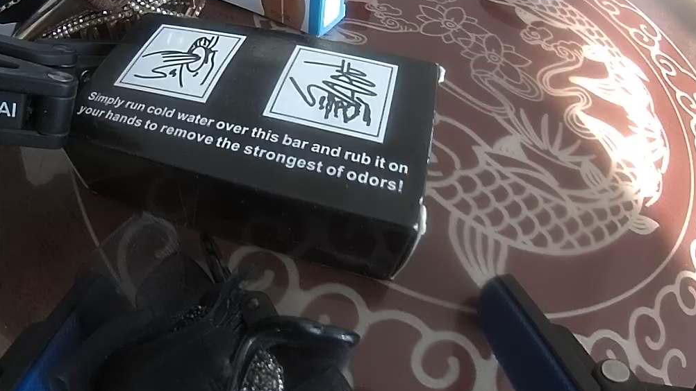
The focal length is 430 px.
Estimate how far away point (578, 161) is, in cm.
13.7
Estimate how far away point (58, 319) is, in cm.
7.7
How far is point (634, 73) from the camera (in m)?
0.170
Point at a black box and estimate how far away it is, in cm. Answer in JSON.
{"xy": [285, 143], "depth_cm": 9.9}
